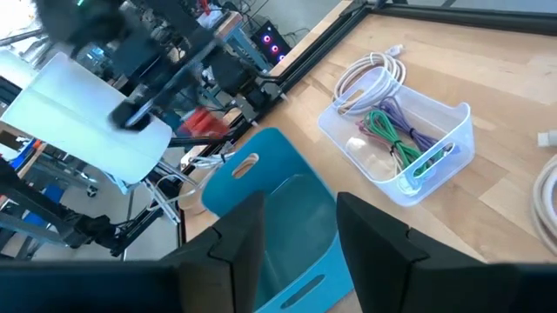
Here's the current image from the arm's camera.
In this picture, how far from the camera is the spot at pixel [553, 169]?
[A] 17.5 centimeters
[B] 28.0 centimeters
B
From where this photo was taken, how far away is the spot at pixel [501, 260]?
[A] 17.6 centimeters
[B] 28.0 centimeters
B
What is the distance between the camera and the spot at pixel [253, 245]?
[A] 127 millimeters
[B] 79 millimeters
B
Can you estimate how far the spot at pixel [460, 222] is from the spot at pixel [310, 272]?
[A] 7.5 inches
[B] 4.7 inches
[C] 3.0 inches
A
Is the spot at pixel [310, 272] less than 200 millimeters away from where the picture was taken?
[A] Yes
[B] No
B
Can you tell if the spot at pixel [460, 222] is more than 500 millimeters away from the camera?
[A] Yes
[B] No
B
